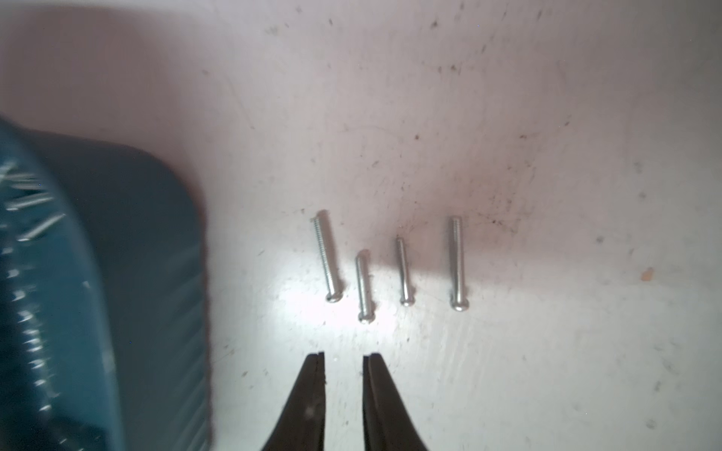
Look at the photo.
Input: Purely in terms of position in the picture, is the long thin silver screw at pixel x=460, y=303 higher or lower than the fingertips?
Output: In the picture, the long thin silver screw at pixel x=460, y=303 appears higher than the fingertips.
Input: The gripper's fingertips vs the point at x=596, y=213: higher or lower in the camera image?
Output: The gripper's fingertips are lower in the camera image.
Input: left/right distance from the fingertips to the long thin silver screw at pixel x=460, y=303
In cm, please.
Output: 5.3 centimeters right, approximately.
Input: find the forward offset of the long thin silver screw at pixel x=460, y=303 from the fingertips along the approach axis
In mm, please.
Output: The long thin silver screw at pixel x=460, y=303: 35 millimeters.
